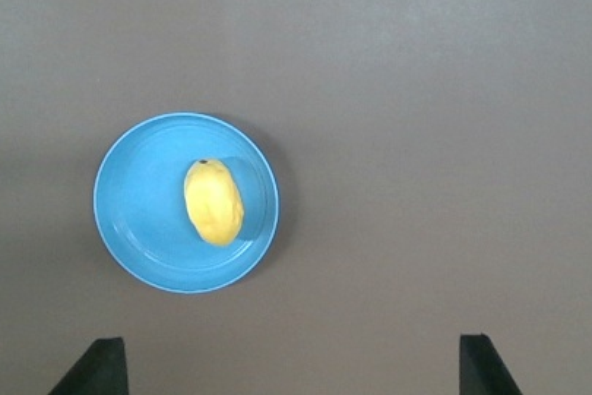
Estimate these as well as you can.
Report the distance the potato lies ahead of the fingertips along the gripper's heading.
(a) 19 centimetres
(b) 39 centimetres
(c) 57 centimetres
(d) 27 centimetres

(b)

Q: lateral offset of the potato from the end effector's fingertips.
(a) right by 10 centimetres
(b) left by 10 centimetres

(b)

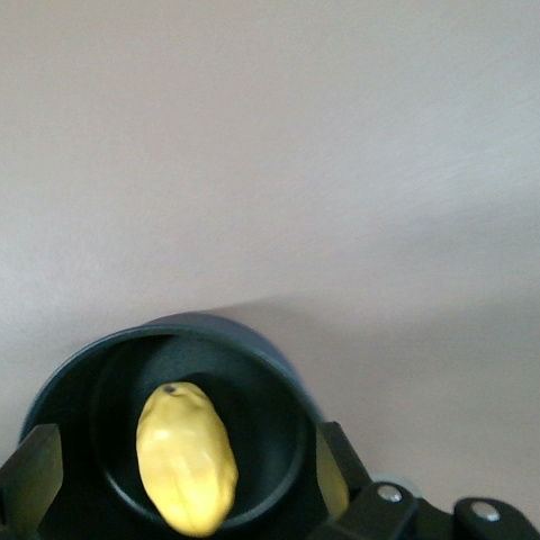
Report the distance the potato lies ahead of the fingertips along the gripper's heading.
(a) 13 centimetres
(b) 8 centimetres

(b)

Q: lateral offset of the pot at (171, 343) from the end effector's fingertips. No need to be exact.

left by 2 centimetres

